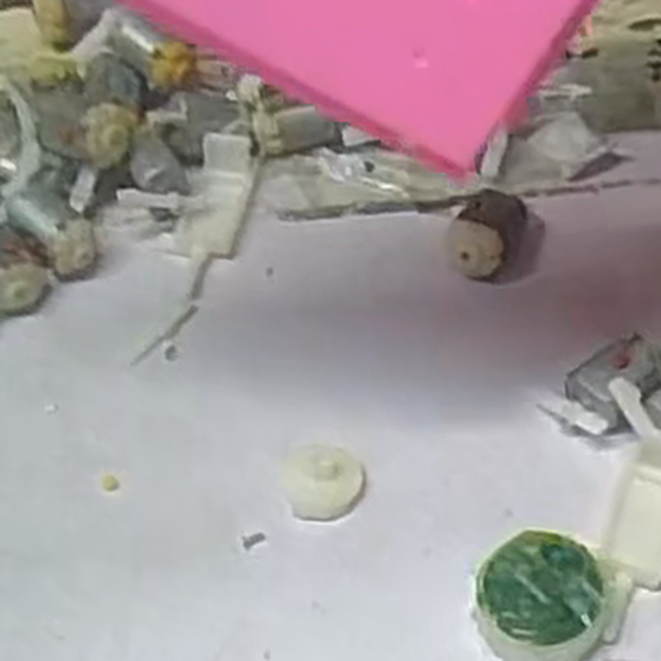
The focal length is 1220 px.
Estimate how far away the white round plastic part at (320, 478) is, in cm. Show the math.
Edges: (283, 483), (366, 483)
Real span ≈ 2.3 cm
Apparent span = 366 - 283 = 83 px
Depth = focal length * real span / apparent span = 1220 * 2.3 / 83 = 33.8 cm
